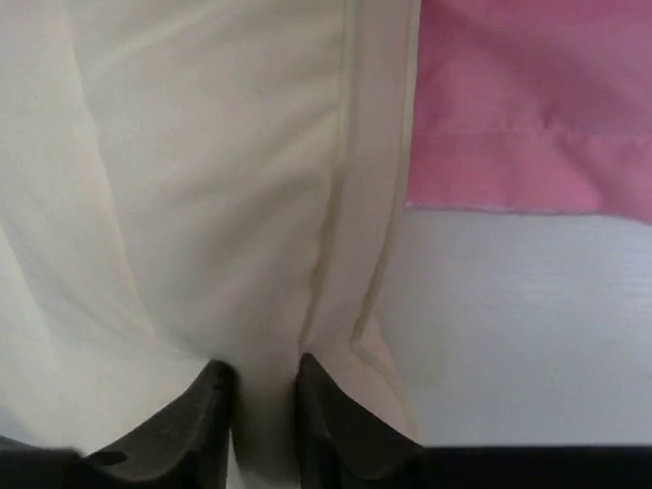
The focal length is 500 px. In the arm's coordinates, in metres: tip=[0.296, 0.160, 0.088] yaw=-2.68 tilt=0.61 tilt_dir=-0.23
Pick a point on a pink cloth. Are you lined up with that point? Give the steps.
Pink cloth: at (540, 92)
Where the gripper would land if lowered vertically: (262, 362)
Gap right in the picture ~ 0.058 m
Gap up in the picture ~ 0.070 m
Picture right, in the arm's axes = (cos(yaw), sin(yaw)) = (cos(-2.68), sin(-2.68)) = (-0.895, -0.445)
Picture up, in the arm's axes = (-sin(yaw), cos(yaw)) = (0.445, -0.895)
Move = gap right * picture right + gap up * picture up = 0.058 * (-0.895, -0.445) + 0.070 * (0.445, -0.895) = (-0.021, -0.088) m
New position = tip + move = (0.296, 0.160) + (-0.021, -0.088) = (0.275, 0.072) m
Length of the move = sqrt((-0.021)**2 + (-0.088)**2) = 0.090 m
Lined up (within 0.02 m)? 0.090 >= 0.02, so no
